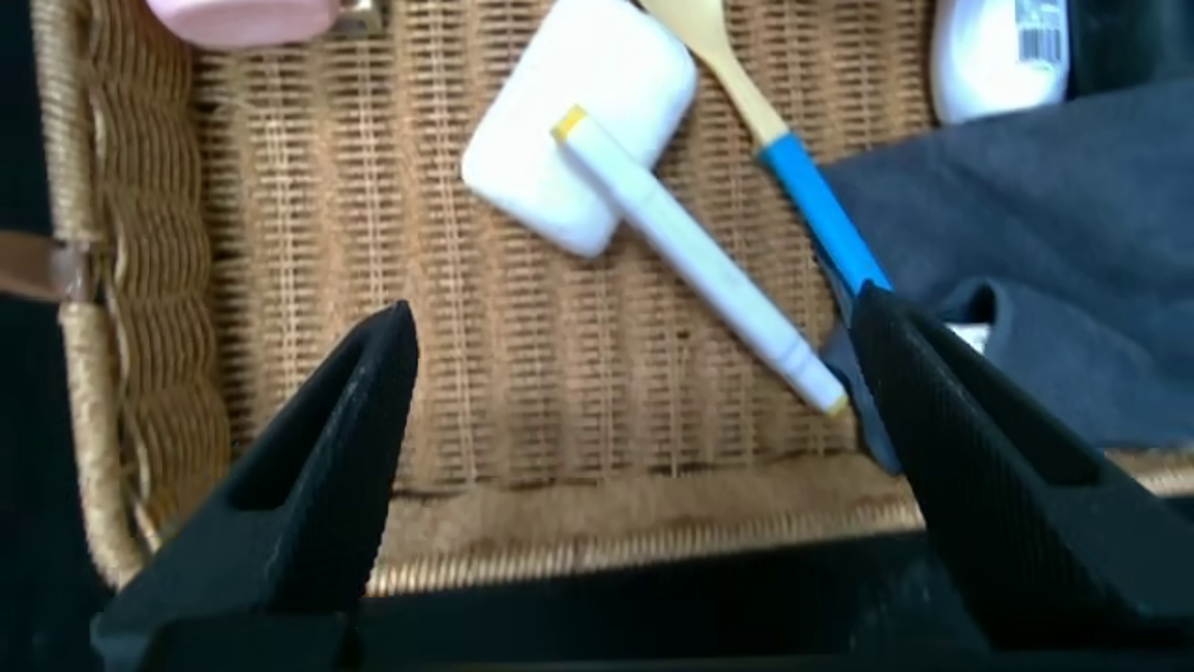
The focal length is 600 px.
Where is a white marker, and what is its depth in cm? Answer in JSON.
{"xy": [657, 215], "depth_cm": 20.5}
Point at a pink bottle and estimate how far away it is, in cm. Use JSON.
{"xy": [213, 34], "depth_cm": 18.5}
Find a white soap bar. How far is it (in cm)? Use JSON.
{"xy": [607, 64], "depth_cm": 20.6}
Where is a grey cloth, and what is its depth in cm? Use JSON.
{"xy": [1021, 211], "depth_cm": 22.3}
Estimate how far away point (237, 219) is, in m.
0.221
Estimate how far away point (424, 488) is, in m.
0.231
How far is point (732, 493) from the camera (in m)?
0.216
